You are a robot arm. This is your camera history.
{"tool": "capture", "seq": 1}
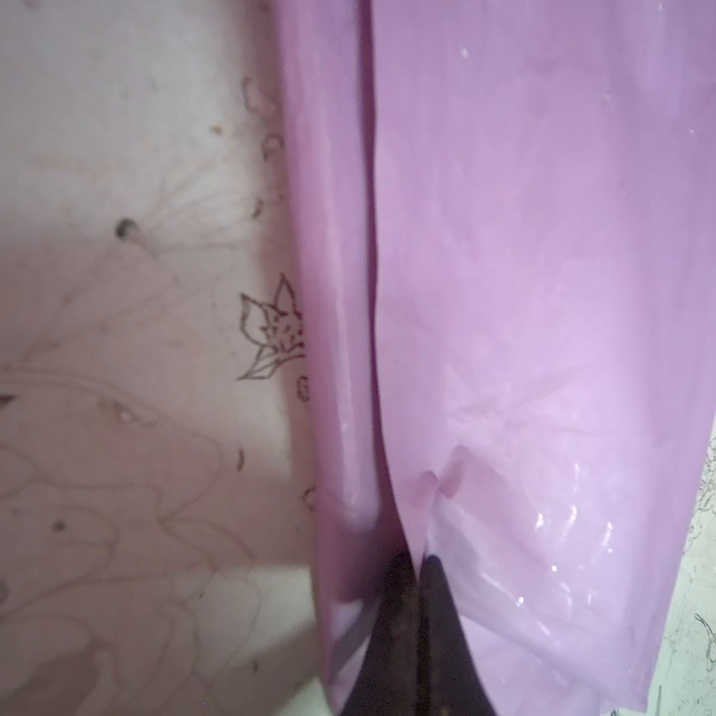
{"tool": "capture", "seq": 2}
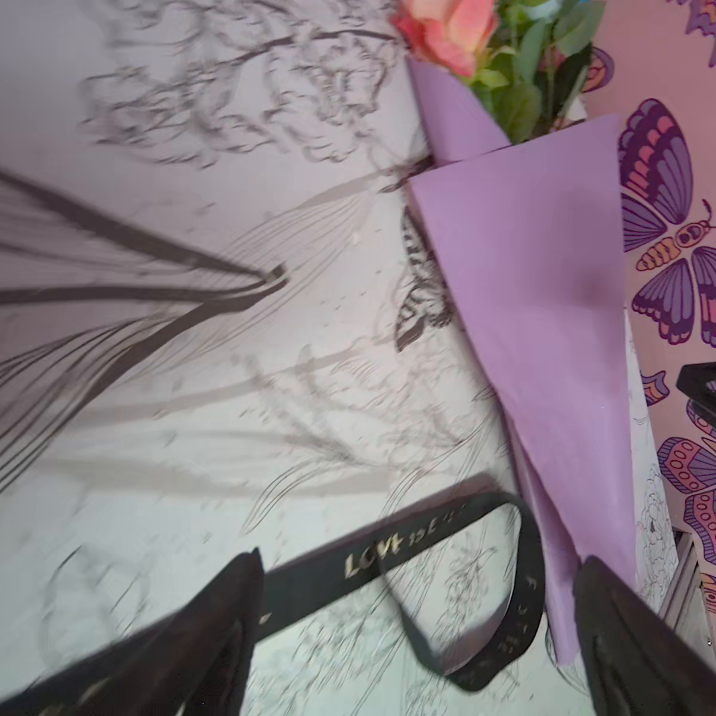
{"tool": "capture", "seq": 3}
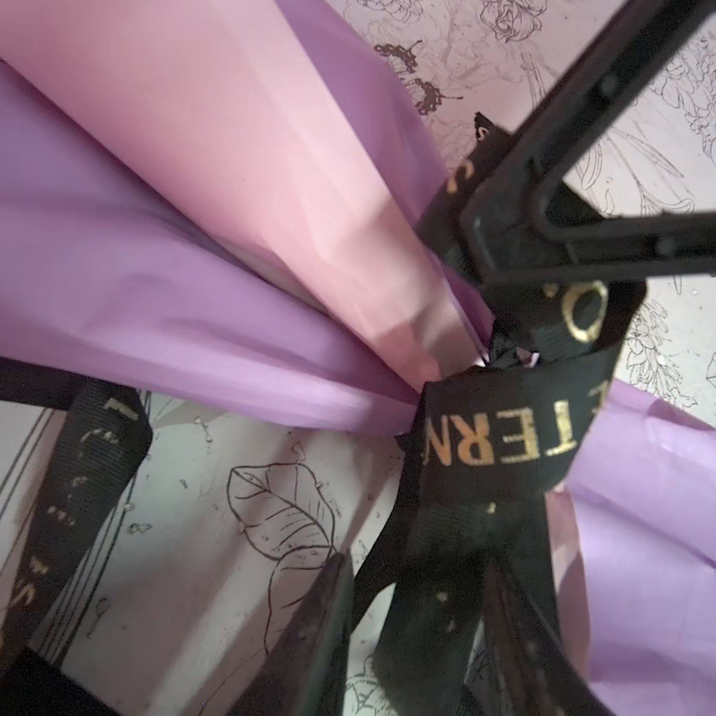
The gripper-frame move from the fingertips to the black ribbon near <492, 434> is 1.6 cm to the right, 3.7 cm up and 0.4 cm forward.
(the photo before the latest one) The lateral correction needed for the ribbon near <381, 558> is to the left.
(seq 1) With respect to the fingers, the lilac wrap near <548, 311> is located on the right.
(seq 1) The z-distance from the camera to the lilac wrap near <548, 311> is 10.2 cm.
